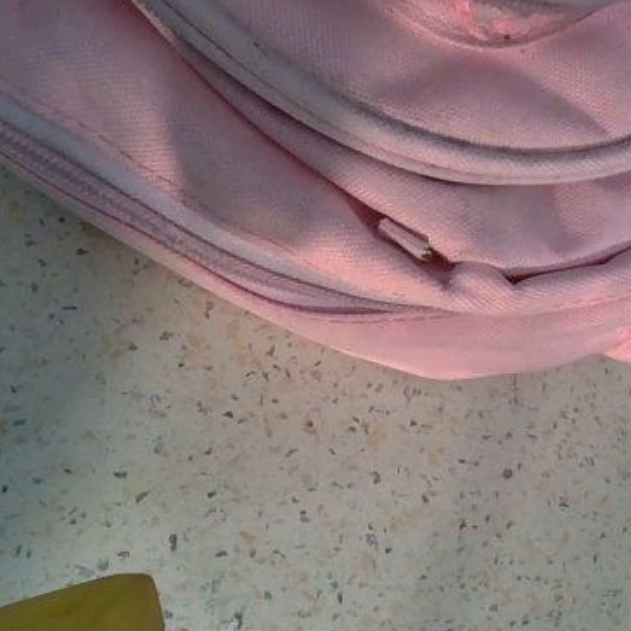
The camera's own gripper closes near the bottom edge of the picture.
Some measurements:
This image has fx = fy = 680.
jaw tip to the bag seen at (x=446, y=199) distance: 7.6 centimeters
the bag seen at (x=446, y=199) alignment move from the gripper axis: 0.8 centimeters right / 4.3 centimeters up
